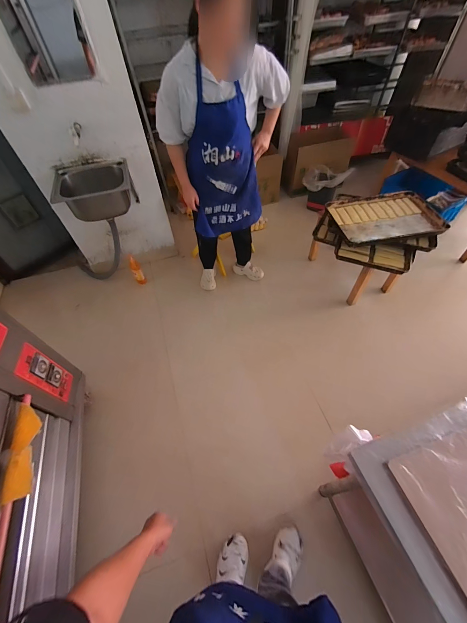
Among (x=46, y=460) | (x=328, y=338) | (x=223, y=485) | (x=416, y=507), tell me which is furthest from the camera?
(x=328, y=338)

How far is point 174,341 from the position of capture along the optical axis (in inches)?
75.43

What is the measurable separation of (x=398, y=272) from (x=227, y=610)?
159.6cm

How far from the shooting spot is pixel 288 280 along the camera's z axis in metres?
2.141

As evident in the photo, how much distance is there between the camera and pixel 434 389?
152.9 cm

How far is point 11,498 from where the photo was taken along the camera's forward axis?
869 millimetres

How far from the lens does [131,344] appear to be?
2.030 m

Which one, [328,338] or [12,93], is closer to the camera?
[12,93]

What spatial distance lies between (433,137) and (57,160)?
104.46 inches

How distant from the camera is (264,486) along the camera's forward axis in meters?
1.466

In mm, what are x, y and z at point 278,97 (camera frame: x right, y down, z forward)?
(215, -1034, 1264)

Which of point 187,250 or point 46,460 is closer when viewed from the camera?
point 46,460

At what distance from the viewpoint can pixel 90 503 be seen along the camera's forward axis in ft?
5.914

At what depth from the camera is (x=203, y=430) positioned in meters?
1.676

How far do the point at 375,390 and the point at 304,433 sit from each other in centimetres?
52.2

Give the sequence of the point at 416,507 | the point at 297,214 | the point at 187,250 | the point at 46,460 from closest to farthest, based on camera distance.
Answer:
the point at 416,507
the point at 46,460
the point at 187,250
the point at 297,214

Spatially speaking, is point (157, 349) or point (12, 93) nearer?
point (12, 93)

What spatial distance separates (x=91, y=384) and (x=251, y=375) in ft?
3.811

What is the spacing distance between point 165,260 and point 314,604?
222.0 cm

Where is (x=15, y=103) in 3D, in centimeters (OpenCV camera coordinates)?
(-106.6, -101.8, 128.2)

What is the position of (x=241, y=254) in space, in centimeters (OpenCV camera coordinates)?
(6.2, -45.4, 207.0)

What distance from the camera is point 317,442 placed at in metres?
1.479

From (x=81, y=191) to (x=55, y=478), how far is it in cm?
153.1
